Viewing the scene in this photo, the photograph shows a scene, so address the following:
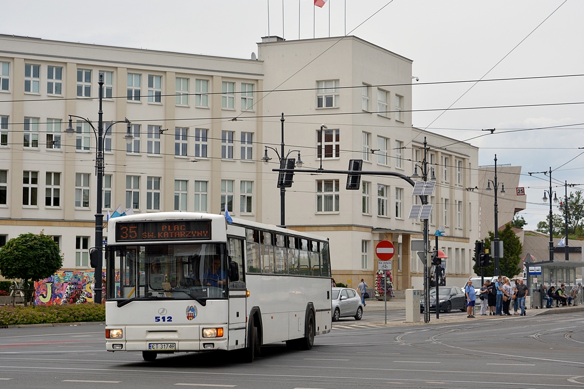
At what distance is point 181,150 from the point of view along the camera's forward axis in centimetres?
5869

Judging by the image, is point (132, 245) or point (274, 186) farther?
point (274, 186)

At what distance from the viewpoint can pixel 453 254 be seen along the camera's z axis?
77062 millimetres

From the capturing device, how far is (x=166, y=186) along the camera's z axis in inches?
2280

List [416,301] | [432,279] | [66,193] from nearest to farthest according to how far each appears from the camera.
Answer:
[416,301] → [432,279] → [66,193]

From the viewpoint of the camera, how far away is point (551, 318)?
133 feet

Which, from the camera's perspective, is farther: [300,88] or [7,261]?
[300,88]

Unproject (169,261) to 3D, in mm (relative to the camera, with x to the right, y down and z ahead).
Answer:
(-2171, 1191, 15617)

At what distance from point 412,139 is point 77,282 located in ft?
97.5

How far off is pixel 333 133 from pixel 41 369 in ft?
150

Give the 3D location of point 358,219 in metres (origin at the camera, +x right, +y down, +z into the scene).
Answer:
(4.54, 1.72, 60.00)

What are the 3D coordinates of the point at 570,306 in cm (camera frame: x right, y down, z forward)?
(1649, 665, 5228)

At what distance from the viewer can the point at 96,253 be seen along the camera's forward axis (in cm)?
1708

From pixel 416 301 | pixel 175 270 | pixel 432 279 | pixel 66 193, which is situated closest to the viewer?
pixel 175 270

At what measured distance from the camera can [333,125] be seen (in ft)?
196

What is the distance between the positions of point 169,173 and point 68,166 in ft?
21.4

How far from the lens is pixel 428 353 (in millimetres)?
19672

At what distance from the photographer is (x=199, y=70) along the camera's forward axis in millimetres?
58906

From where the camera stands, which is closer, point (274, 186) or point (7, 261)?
point (7, 261)

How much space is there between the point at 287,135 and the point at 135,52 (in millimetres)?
11604

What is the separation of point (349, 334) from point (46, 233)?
32.3 meters

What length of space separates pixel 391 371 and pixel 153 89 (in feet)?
149

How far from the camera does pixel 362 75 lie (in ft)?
197
